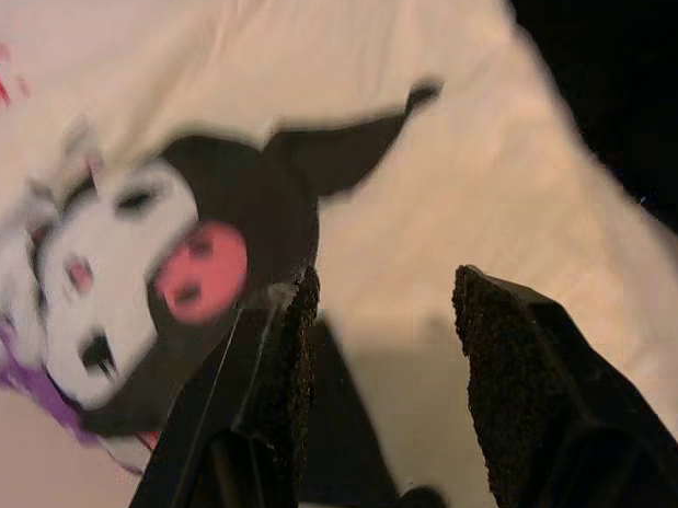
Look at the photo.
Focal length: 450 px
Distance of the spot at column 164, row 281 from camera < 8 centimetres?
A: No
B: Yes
A
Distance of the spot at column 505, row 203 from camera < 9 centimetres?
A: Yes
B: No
B
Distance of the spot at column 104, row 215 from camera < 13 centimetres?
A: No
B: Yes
A
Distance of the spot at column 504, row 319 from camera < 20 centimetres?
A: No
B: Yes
B
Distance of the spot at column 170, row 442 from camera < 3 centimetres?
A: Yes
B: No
B
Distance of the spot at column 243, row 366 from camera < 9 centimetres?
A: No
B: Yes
B
